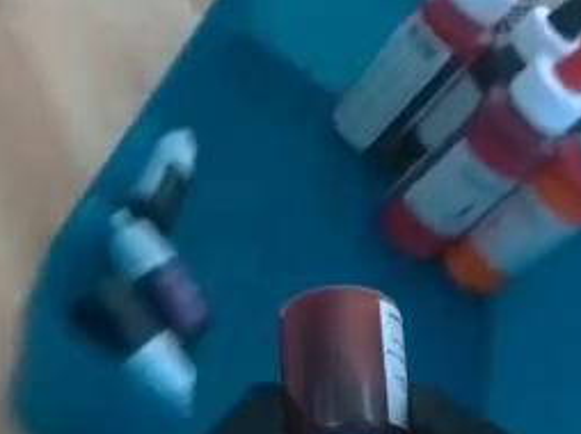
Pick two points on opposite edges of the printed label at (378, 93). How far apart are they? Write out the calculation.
True span ≈ 6.1 cm
Edges: (342, 132), (434, 34)
Apparent span = √((434 - 342)² + (132 - 34)²) = 134 px
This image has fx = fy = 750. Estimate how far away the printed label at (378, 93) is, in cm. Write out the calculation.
Distance from the camera = focal length · true span / apparent span = 750 · 6.1 / 134 = 34.1 cm
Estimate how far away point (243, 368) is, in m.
0.250
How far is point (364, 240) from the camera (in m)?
0.318
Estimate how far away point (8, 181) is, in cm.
24.5
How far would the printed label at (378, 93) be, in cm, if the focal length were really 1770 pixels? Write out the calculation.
Distance from the camera = focal length · true span / apparent span = 1770 · 6.1 / 134 = 80.6 cm
